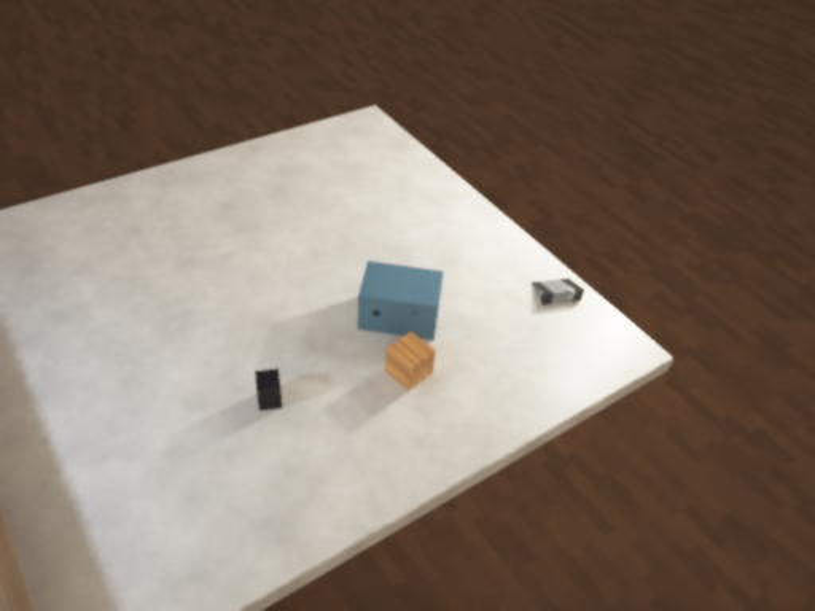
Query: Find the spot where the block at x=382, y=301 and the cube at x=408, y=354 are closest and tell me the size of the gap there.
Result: 1.3 inches
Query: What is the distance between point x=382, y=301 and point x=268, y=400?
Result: 8.0 inches
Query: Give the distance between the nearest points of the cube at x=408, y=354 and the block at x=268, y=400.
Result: 5.6 inches
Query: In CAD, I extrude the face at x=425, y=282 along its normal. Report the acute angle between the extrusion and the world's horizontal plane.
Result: 90 deg
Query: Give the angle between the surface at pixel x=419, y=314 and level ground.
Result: 90 deg
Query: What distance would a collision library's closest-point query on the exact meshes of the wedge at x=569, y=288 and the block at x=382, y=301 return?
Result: 6.1 inches
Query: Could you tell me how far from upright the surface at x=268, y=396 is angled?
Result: 0 deg
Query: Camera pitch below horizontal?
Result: 45 deg
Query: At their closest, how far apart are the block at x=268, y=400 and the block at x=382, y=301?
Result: 5.9 inches
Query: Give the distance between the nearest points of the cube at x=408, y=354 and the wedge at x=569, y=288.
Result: 8.7 inches
